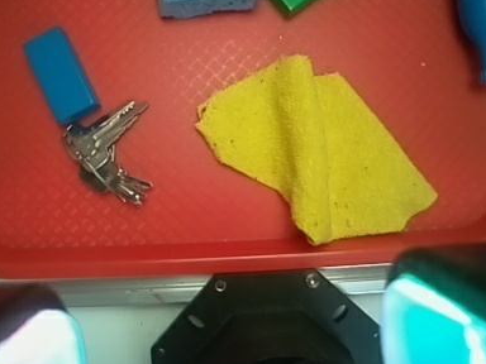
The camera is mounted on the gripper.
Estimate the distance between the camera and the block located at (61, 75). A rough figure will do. 0.27 m
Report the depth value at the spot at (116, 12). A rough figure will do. 0.28 m
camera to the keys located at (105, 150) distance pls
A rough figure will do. 0.28 m
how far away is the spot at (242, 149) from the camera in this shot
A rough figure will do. 0.28 m
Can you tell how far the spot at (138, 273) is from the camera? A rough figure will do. 0.27 m
